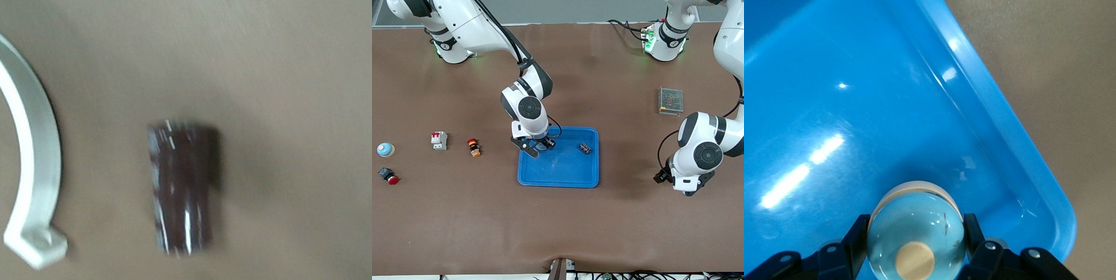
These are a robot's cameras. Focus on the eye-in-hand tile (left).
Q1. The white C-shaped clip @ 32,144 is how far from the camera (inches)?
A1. 8.8 inches.

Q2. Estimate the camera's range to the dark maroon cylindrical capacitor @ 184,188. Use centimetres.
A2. 20.3 centimetres.

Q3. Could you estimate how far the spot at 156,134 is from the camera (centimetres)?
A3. 20.4 centimetres.

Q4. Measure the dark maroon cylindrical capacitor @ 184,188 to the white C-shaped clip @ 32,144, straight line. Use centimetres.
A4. 8.1 centimetres.

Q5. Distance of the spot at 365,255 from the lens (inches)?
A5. 8.3 inches.

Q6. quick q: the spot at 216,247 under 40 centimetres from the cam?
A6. Yes.

